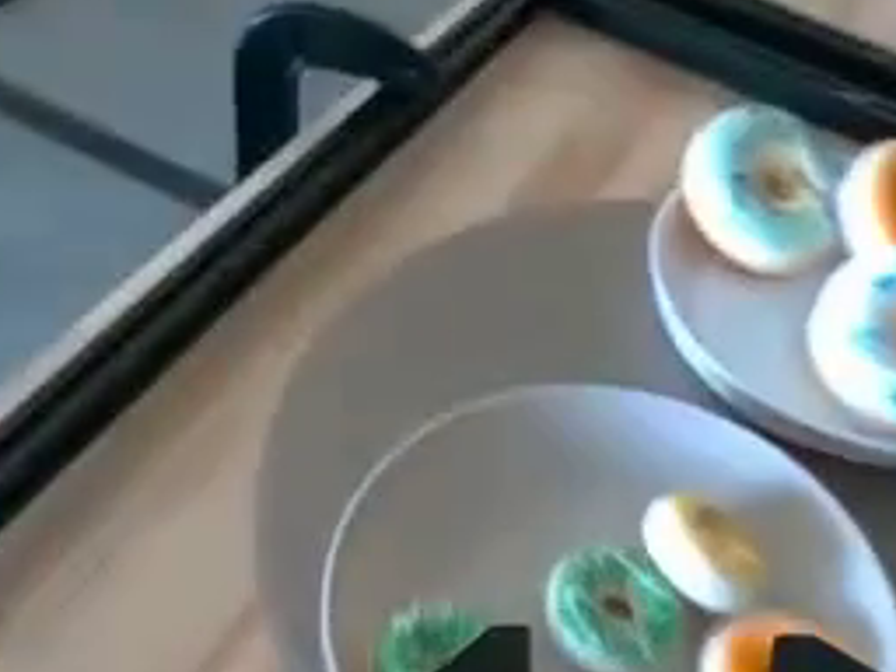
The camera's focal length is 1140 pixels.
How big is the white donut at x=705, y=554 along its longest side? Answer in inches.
1.9
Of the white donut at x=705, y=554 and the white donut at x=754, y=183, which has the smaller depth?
white donut at x=705, y=554
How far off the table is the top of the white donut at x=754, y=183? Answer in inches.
2.0
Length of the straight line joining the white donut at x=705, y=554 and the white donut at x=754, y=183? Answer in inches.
8.5
